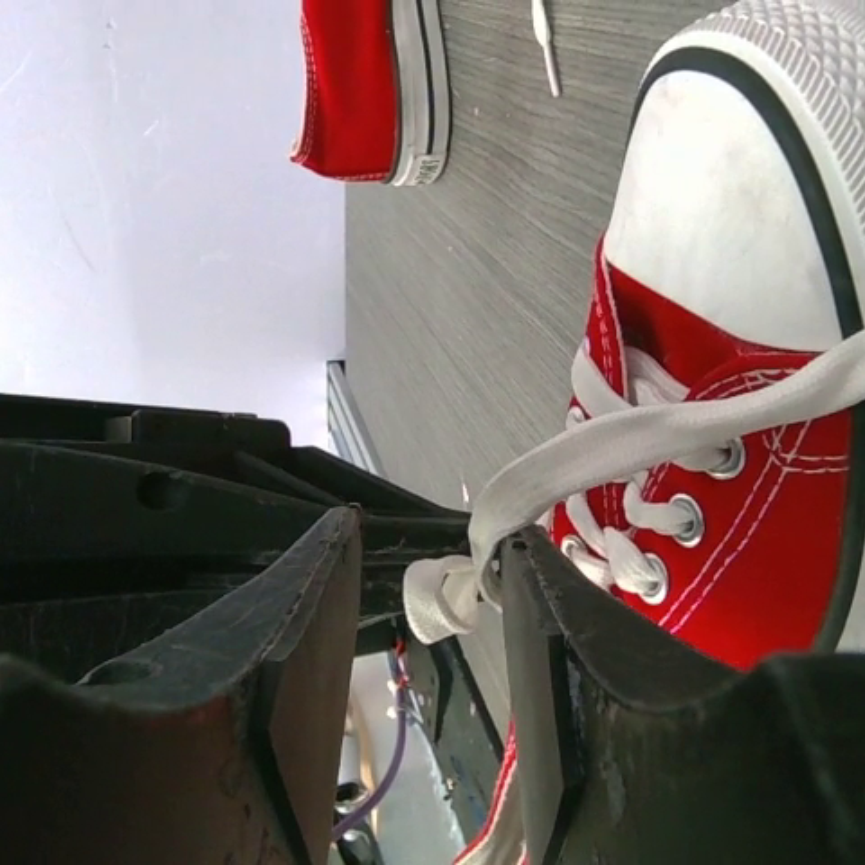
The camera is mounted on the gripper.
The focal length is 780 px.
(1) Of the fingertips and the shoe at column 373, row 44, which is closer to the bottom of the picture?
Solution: The fingertips.
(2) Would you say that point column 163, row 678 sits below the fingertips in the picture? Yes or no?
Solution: Yes.
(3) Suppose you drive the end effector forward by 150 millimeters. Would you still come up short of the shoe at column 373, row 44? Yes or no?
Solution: Yes.
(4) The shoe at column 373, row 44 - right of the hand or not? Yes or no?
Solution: No.
